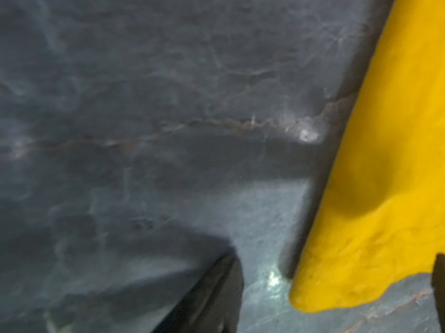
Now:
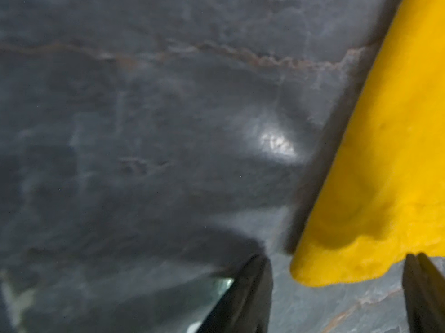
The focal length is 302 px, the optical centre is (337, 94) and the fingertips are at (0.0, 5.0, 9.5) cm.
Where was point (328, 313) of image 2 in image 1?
[335, 328]
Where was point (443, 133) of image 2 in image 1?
[429, 164]
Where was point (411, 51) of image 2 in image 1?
[385, 100]
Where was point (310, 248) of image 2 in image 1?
[306, 278]
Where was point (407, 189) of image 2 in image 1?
[400, 217]
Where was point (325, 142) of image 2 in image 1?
[313, 184]
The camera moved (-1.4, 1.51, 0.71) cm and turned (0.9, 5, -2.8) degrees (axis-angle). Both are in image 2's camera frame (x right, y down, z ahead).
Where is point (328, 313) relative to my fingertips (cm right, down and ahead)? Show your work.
In image 1: (335, 328)
Lens distortion: small
Without the rotation = (335, 328) rotated by (-0.9, -5, 2.8) degrees = (297, 336)
Shift in x = 297 - 328 = -31 px
Pixels from centre = 297 - 337 = -40 px
Depth = (focal length · move right - pixels from centre · move ahead) / shift = (302 · (-1.4) - (-40) · 0.71) / (-31) = (-422.8 - (-28.4)) / (-31) = -394.4 / (-31) = 12.7 cm
Right of the camera ≈ -0.4 cm
Down from the camera ≈ 8.7 cm
Offset = (right, down, depth) - fingertips = (-0.4, 8.7, 12.7) - (0.0, 5.0, 9.5) = (-0.4, 3.7, 3.2) cm
Is that point where the fingertips would close? no
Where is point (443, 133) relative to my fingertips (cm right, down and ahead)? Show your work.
In image 1: (429, 164)
Lens distortion: small
Without the rotation = (429, 164) rotated by (-0.9, -5, 2.8) degrees = (398, 171)
Shift in x = 398 - 443 = -45 px
Pixels from centre = 398 - 337 = 61 px
Depth = (focal length · move right - pixels from centre · move ahead) / shift = (302 · (-1.4) - 61 · 0.71) / (-45) = (-422.8 - 43.31) / (-45) = -466.11 / (-45) = 10.4 cm
Right of the camera = (x - centre x) · depth / focal length = (443 - 337) · 10.4 / 302 = 3.7 cm
Down from the camera = (y - centre y) · depth / focal length = (133 - 94) · 10.4 / 302 = 1.3 cm
Offset = (right, down, depth) - fingertips = (3.7, 1.3, 10.4) - (0.0, 5.0, 9.5) = (3.7, -3.7, 0.9) cm
Is that point where the fingertips would close? no
